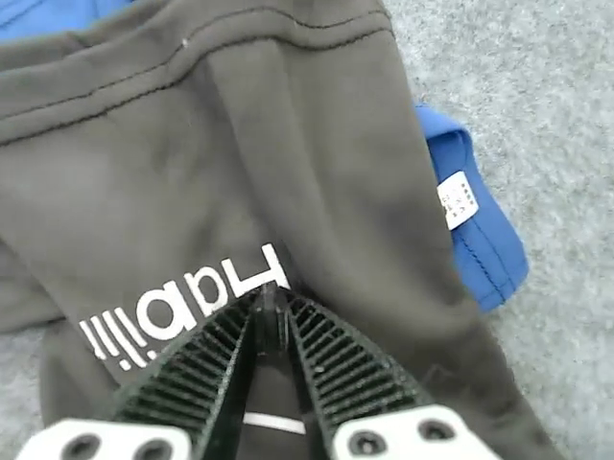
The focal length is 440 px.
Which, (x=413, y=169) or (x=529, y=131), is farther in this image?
(x=529, y=131)

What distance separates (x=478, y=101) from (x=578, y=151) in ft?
0.176

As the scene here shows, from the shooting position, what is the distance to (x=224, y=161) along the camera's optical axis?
140 millimetres

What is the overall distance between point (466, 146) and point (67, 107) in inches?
5.14

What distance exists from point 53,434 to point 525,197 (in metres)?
0.196

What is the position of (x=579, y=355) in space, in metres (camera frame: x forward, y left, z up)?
(0.183, -0.118, -0.054)

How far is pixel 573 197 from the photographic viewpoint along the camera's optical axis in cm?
20.1

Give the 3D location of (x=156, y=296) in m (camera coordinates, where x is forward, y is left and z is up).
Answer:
(0.134, 0.043, -0.022)

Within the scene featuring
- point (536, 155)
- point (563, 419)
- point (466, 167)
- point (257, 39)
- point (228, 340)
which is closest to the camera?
point (228, 340)

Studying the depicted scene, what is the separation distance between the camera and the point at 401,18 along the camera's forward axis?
212 millimetres

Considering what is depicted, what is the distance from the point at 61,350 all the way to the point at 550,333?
0.186m

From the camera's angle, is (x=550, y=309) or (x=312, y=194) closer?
(x=312, y=194)

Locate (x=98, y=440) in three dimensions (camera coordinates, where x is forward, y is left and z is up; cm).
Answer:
(7.1, 3.2, -3.5)

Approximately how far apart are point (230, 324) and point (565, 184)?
17.3cm

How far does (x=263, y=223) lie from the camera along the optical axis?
0.139 m

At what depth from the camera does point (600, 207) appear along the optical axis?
0.202m

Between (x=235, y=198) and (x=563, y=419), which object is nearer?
(x=235, y=198)

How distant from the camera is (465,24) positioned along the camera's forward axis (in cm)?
21.6

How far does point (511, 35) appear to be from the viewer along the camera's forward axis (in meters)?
0.218

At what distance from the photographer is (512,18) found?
0.725 ft

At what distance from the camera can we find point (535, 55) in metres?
0.218

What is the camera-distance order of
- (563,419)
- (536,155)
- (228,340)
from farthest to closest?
(536,155), (563,419), (228,340)
